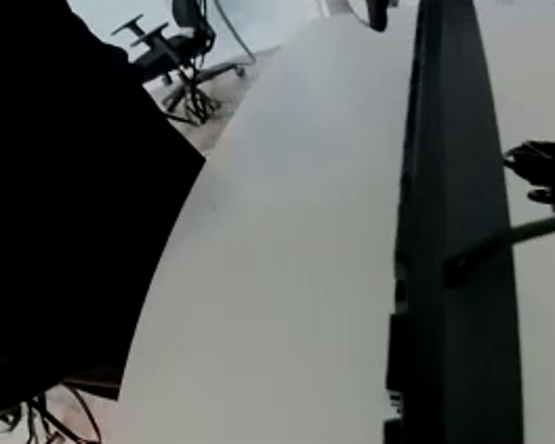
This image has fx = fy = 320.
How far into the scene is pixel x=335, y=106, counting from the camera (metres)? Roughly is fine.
around 0.33 metres
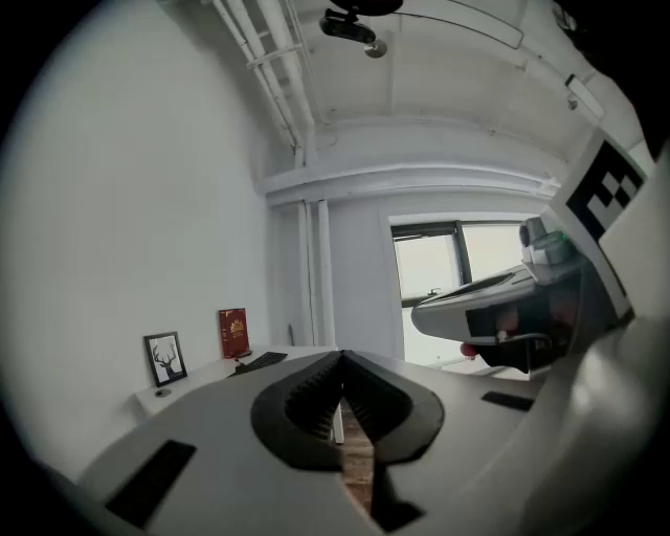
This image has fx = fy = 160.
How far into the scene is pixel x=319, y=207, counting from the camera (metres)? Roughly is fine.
around 1.50 metres
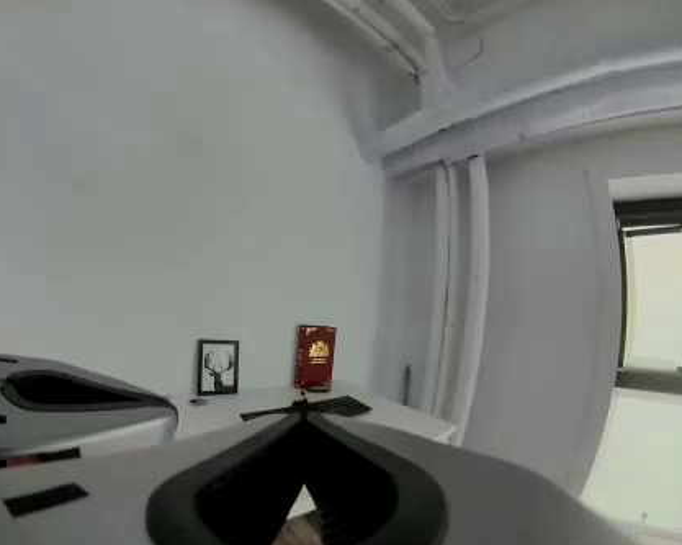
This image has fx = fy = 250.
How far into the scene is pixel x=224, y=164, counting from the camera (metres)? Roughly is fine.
around 0.90 metres
